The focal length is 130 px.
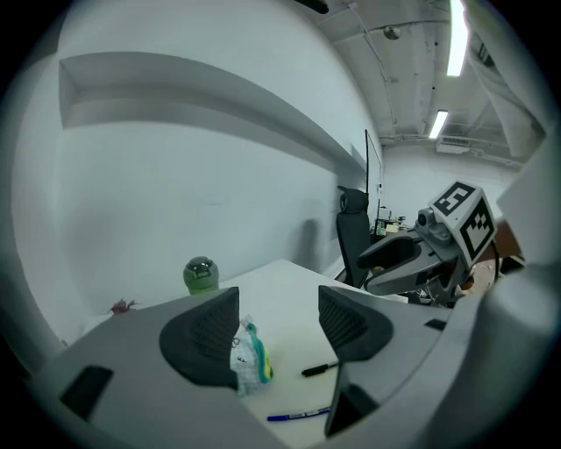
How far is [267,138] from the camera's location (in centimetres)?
59.8

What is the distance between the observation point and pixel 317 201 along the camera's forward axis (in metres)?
1.001

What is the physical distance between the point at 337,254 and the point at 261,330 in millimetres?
1423

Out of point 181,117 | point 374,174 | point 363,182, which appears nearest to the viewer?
point 181,117

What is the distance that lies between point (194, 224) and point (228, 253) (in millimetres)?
190

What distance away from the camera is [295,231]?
2.790 feet

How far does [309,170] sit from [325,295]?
0.919m

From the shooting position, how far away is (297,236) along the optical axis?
870 millimetres

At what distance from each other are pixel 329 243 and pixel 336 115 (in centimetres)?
112.2

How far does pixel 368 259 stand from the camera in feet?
0.588

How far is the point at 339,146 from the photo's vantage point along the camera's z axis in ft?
2.890

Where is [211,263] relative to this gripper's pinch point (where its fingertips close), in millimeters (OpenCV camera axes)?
(-177, 47, 190)

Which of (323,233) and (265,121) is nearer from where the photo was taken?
(265,121)

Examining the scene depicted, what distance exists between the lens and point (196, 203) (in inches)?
16.80

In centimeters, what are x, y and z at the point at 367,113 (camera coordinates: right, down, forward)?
(166.2, -208.1, 179.7)

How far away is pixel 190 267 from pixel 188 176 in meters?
0.314

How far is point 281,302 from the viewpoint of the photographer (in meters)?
0.366

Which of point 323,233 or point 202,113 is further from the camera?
point 323,233

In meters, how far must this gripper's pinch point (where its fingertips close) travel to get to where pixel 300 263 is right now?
0.879

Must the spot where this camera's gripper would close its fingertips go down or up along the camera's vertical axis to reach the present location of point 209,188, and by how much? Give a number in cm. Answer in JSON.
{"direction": "up", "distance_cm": 18.5}

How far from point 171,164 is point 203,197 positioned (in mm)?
162

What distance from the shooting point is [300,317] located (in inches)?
12.08

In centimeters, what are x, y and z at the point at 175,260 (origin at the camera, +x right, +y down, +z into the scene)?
(-37.0, 13.4, 39.0)

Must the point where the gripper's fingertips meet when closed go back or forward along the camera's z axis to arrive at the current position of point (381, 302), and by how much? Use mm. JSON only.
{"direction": "back", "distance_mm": 53}

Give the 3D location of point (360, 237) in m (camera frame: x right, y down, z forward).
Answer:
(0.516, 0.090, 0.767)

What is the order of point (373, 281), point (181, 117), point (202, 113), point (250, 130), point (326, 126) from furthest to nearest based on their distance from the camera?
point (326, 126) → point (250, 130) → point (202, 113) → point (181, 117) → point (373, 281)
